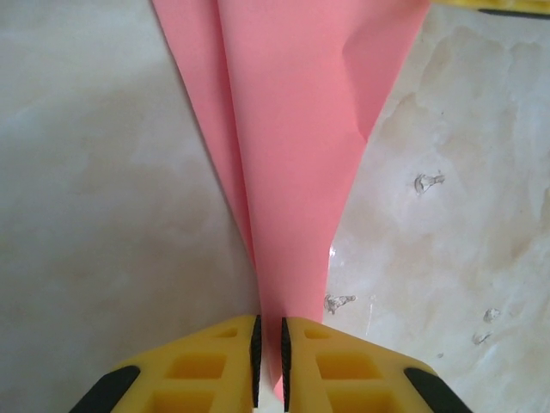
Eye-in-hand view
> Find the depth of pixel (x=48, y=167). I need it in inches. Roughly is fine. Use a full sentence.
The depth of pixel (x=48, y=167) is 3 inches.
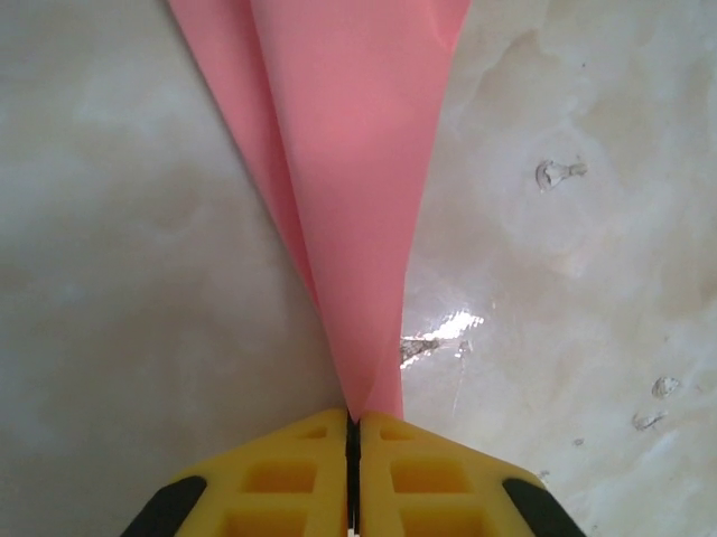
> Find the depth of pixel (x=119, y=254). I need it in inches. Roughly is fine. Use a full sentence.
The depth of pixel (x=119, y=254) is 3 inches.
